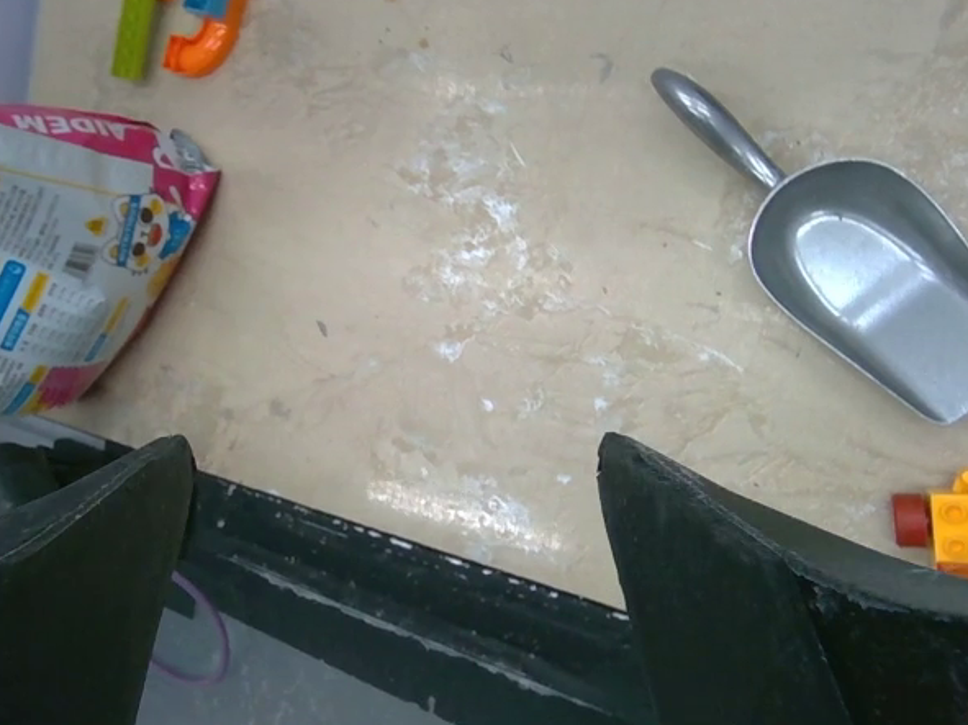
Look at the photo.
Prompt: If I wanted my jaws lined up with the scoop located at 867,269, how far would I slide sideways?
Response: 242 mm right

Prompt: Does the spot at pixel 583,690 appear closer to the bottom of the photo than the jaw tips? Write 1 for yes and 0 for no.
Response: 1

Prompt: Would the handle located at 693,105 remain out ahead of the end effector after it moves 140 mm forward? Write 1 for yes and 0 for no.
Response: 1

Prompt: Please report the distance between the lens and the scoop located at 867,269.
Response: 359 mm

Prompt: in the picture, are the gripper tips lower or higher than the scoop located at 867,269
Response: lower

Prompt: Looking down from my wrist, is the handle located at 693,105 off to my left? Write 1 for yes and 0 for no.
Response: 0

